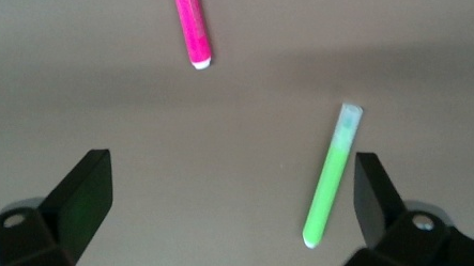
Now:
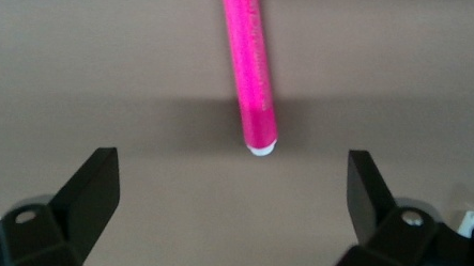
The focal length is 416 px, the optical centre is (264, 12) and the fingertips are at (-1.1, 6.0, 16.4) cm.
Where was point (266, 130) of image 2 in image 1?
[202, 50]
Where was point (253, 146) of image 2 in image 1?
[194, 62]
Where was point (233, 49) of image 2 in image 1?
[176, 0]
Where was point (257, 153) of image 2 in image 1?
[198, 66]
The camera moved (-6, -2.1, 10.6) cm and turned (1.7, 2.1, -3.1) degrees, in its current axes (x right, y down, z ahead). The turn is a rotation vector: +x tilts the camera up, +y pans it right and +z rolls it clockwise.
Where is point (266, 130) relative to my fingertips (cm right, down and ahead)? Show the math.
Same point in image 1: (202, 50)
Lens distortion: small
Without the rotation = (202, 50) rotated by (-1.7, -2.1, 3.1) degrees = (184, 59)
Shift in x = 184 - 266 = -82 px
Pixels from centre = 184 - 264 = -80 px
Depth = (focal length * move right - pixels from centre * move ahead) / shift = (416 * (-6) - (-80) * 10.6) / (-82) = (-2496 - (-848)) / (-82) = -1648 / (-82) = 20.1 cm
Right of the camera = (x - centre x) * depth / focal length = (266 - 264) * 20.1 / 416 = 0.1 cm
Down from the camera = (y - centre y) * depth / focal length = (130 - 12) * 20.1 / 416 = 5.7 cm
Offset = (right, down, depth) - fingertips = (0.1, 5.7, 20.1) - (-1.1, 6.0, 16.4) = (1.2, -0.3, 3.7) cm
Would the fingertips close on that exact spot? no
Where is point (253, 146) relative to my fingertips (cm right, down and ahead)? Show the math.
Same point in image 1: (194, 62)
Lens distortion: small
Without the rotation = (194, 62) rotated by (-1.7, -2.1, 3.1) degrees = (175, 71)
Shift in x = 175 - 253 = -78 px
Pixels from centre = 175 - 264 = -89 px
Depth = (focal length * move right - pixels from centre * move ahead) / shift = (416 * (-6) - (-89) * 10.6) / (-78) = (-2496 - (-943.4)) / (-78) = -1552.6 / (-78) = 19.9 cm
Right of the camera = (x - centre x) * depth / focal length = (253 - 264) * 19.9 / 416 = -0.5 cm
Down from the camera = (y - centre y) * depth / focal length = (146 - 12) * 19.9 / 416 = 6.4 cm
Offset = (right, down, depth) - fingertips = (-0.5, 6.4, 19.9) - (-1.1, 6.0, 16.4) = (0.6, 0.4, 3.5) cm
Would the fingertips close on that exact spot? no
